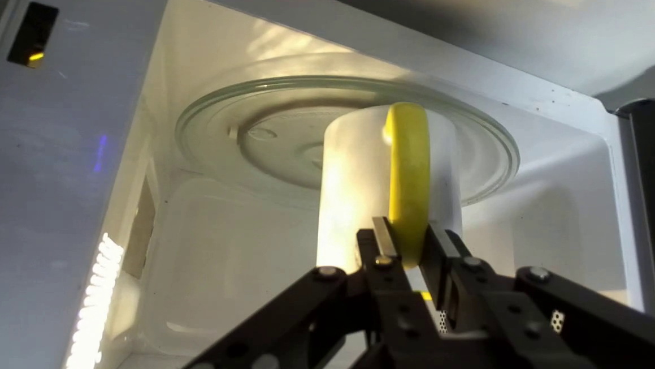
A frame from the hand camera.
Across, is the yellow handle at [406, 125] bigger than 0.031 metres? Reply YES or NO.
NO

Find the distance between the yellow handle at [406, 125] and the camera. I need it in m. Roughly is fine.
about 0.17 metres

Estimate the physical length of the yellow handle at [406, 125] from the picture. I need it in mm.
about 73 millimetres

